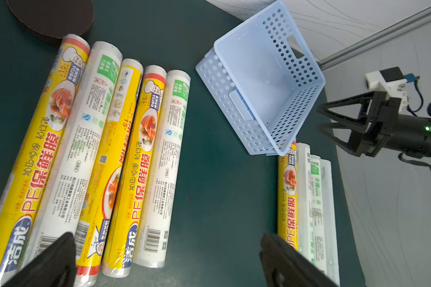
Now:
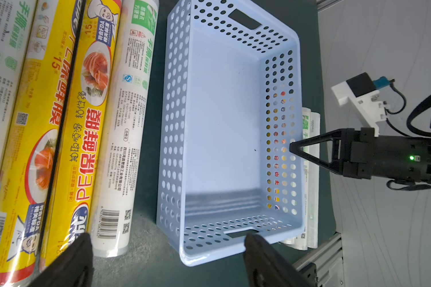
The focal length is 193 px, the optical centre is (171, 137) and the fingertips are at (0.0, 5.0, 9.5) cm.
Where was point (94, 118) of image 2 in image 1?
[146, 160]
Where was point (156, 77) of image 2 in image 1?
[187, 131]
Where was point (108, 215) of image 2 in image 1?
[152, 233]
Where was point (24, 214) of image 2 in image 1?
[99, 225]
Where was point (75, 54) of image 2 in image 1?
[135, 116]
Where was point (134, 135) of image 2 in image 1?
[172, 173]
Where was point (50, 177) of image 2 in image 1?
[114, 201]
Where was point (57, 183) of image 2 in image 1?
[120, 205]
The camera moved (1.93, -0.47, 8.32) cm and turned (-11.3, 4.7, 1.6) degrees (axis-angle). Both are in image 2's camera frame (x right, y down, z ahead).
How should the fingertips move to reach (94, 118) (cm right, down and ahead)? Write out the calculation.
Same point in image 1: (146, 160)
Lens distortion: small
Corrected for the turn = (146, 160) rotated by (11.3, -4.7, -1.6) degrees = (130, 123)
Parallax in x = 130 - 94 = 36 px
Pixels from centre = 130 - 171 = -41 px
Depth = (focal length * move right - pixels from centre * move ahead) / parallax = (193 * 1.93 - (-41) * 8.32) / 36 = (372.49 - (-341.12)) / 36 = 713.61 / 36 = 19.8 cm
Right of the camera = (x - centre x) * depth / focal length = (94 - 171) * 19.8 / 193 = -7.9 cm
Down from the camera = (y - centre y) * depth / focal length = (118 - 137) * 19.8 / 193 = -1.9 cm
From the fingertips = (right, down, depth) - fingertips = (-7.9, -1.9, 19.8) - (0.0, 5.0, 9.5) = (-7.9, -6.9, 10.3) cm
If I closed now, would that point be between the fingertips? no
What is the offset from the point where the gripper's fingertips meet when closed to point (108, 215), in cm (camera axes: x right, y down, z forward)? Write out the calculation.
Same point in image 1: (152, 233)
Lens distortion: small
Corrected for the turn = (152, 233) rotated by (11.3, -4.7, -1.6) degrees = (140, 191)
Parallax in x = 140 - 108 = 32 px
Pixels from centre = 140 - 171 = -31 px
Depth = (focal length * move right - pixels from centre * move ahead) / parallax = (193 * 1.93 - (-31) * 8.32) / 32 = (372.49 - (-257.92)) / 32 = 630.41 / 32 = 19.7 cm
Right of the camera ≈ -6.5 cm
Down from the camera ≈ 7.5 cm
From the fingertips = (right, down, depth) - fingertips = (-6.5, 7.5, 19.7) - (0.0, 5.0, 9.5) = (-6.5, 2.5, 10.2) cm
If I closed now, would that point be between the fingertips? no
